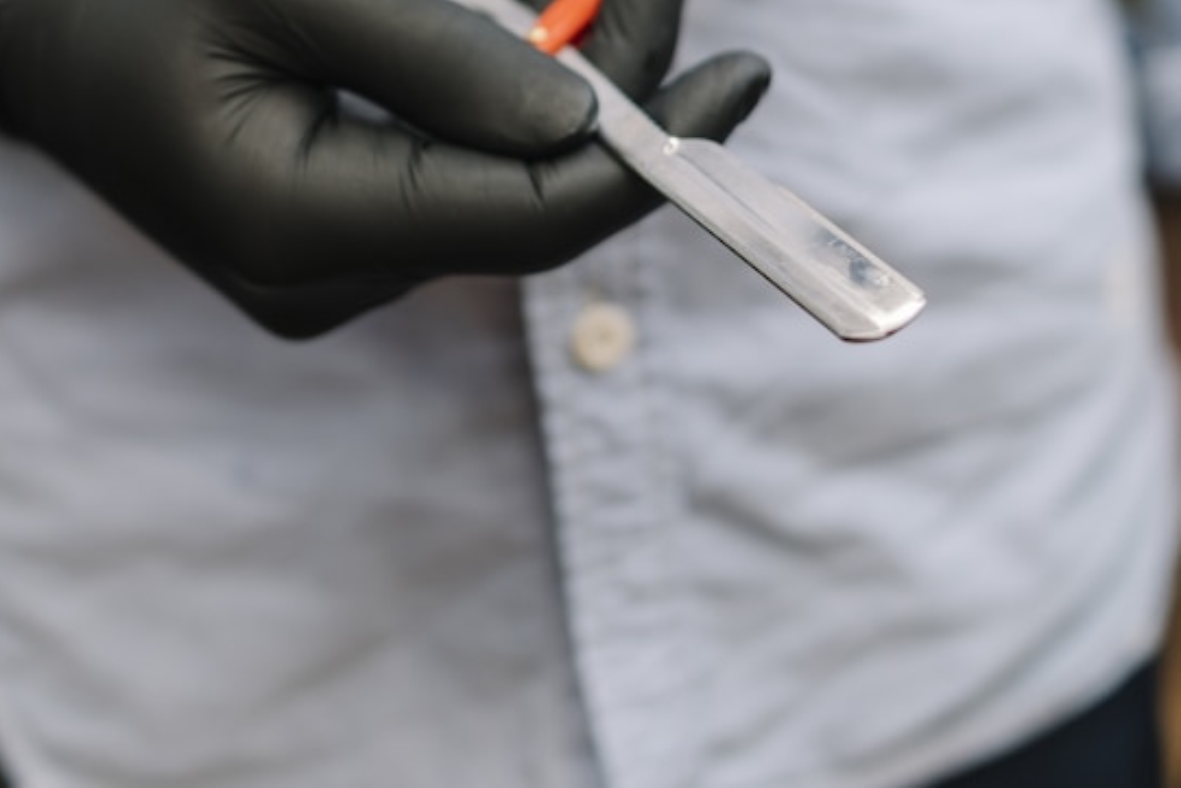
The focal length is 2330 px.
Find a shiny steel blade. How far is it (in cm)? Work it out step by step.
Position in the image: (743, 210)
Edges: (468, 1), (900, 328)
Apparent size = √((900 − 468)² + (328 − 1)²) = 542 px
Actual size ≈ 9.3 cm
Distance from the camera = focal length × actual size ÷ apparent size = 2330 × 9.3 ÷ 542 = 40.0 cm
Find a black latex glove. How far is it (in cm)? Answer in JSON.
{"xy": [256, 88], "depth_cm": 45.6}
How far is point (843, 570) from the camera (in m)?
0.536
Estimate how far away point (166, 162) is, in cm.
45.5
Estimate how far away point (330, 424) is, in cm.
52.1
